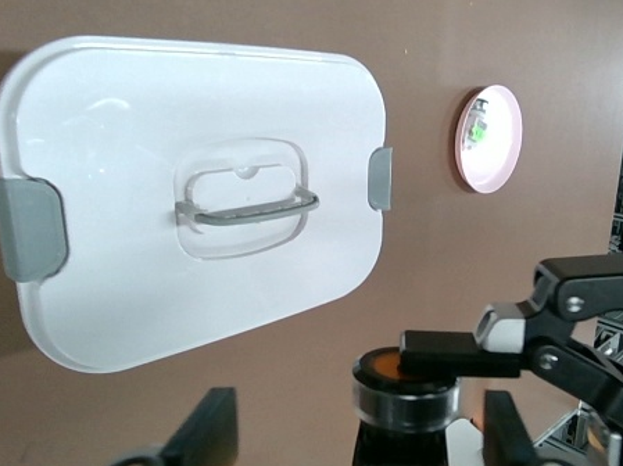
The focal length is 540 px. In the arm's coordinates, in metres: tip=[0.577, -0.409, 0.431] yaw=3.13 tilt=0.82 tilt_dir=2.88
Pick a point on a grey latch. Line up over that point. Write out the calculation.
Grey latch: pixel (29, 215)
Going straight down, the gripper lands at: (71, 249)
Gap right in the image ≈ -0.019 m
Gap up in the image ≈ 0.028 m
Image right, in the arm's axes = (cos(yaw), sin(yaw)) = (cos(3.13), sin(3.13)) = (-1.000, 0.012)
Image up, in the arm's axes = (-sin(yaw), cos(yaw)) = (-0.012, -1.000)
Move = gap right · image right + gap up · image up = -0.019 · (-1.000, 0.012) + 0.028 · (-0.012, -1.000) = (0.019, -0.028) m
New position = tip + move = (0.577, -0.409) + (0.019, -0.028) = (0.596, -0.437) m
Length of the move = √(0.019² + (-0.028)²) = 0.034 m
Lined up already (within 0.02 m)? 0.034 ≥ 0.02, so no
